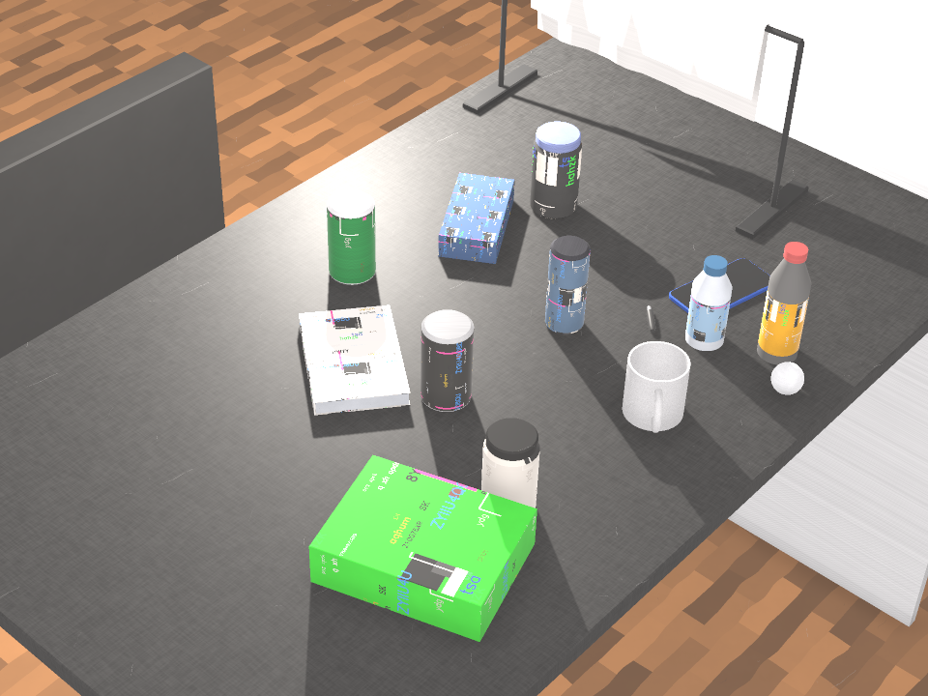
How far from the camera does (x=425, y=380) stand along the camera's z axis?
2.16m

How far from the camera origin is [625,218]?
8.237 feet

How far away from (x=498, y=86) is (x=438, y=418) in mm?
787

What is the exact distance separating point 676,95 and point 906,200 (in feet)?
1.41

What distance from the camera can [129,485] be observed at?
2.07m

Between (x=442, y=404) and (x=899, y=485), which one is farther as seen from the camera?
(x=899, y=485)

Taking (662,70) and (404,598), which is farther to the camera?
(662,70)

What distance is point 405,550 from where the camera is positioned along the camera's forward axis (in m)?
1.91

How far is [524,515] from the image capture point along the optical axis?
6.428 feet

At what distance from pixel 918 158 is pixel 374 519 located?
43.06 inches

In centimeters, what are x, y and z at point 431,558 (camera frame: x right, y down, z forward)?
(-3.6, 23.6, 190.5)

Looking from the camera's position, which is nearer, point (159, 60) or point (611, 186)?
point (611, 186)

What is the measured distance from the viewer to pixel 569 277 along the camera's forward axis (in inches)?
88.00

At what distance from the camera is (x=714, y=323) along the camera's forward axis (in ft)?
7.39

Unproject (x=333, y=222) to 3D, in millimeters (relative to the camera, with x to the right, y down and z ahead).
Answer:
(-177, -170, 2311)

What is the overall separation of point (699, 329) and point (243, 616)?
0.74 meters

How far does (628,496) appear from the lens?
2.07m
